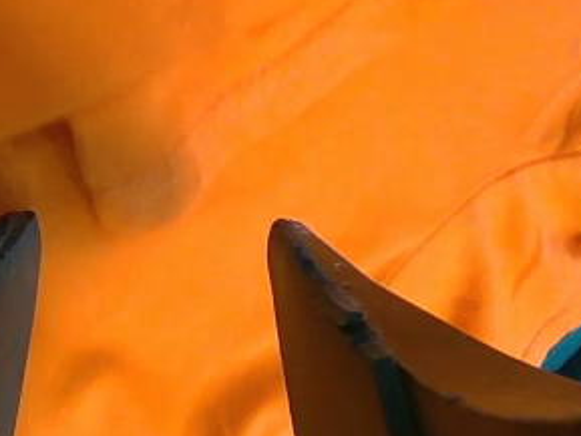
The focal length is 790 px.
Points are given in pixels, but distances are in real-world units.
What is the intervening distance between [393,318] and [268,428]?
4.96 inches

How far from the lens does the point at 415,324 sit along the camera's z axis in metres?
0.101

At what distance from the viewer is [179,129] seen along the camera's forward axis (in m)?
0.157

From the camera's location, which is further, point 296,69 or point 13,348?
point 296,69

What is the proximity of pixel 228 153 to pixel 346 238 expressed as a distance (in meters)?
0.057

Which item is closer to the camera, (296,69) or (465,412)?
(465,412)

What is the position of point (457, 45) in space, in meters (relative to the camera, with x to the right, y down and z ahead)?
(0.045, -0.048, 0.221)

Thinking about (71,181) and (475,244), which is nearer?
(71,181)

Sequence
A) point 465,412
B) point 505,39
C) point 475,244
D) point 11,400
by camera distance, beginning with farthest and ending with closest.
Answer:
point 475,244, point 505,39, point 11,400, point 465,412

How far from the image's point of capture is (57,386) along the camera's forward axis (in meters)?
0.162

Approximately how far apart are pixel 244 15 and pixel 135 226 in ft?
0.161

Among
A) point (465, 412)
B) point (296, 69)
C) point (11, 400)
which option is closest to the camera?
point (465, 412)

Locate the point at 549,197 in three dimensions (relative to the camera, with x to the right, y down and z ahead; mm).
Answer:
(86, -8, 281)

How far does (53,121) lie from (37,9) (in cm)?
2.2

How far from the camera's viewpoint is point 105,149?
14.4 cm

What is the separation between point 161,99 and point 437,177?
111 millimetres

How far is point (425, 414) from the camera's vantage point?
72 millimetres

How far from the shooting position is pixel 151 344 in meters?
0.180

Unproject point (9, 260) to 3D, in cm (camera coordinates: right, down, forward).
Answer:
(-4.4, 0.7, 12.0)

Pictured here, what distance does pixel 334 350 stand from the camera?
0.104 meters

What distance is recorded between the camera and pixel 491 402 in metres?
0.073

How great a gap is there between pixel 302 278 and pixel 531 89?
0.158 m

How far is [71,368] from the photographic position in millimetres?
164
